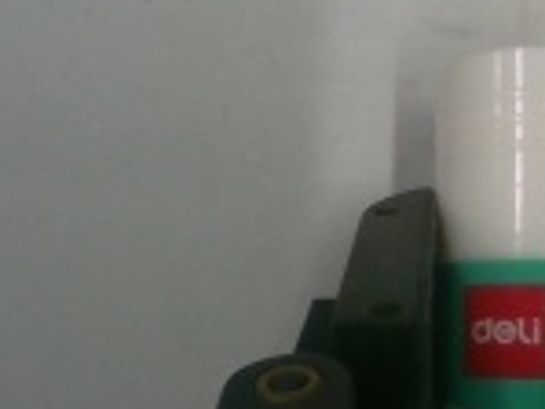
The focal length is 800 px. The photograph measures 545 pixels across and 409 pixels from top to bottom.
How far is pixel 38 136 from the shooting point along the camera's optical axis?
121mm

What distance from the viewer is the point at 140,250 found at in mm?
117

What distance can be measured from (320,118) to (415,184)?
17 millimetres

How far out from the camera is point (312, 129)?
11.7cm

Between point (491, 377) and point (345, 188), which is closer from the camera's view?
point (491, 377)

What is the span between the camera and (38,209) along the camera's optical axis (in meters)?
0.120

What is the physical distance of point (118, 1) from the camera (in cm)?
12.4

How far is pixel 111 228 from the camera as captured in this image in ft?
0.387

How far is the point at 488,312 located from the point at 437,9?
0.058 meters

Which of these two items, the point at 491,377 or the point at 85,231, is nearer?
the point at 491,377

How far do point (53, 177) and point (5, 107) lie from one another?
0.040 ft

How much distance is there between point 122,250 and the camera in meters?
0.117

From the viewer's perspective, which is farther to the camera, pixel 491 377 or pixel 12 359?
pixel 12 359

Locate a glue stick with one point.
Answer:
(535, 140)

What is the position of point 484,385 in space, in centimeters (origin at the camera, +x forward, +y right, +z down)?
(7.7, 2.1, 1.8)

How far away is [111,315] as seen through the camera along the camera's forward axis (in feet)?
0.380

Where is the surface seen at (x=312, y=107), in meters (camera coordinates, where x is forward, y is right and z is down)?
(0.118, 0.006, -0.014)

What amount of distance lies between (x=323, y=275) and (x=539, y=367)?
0.043 meters
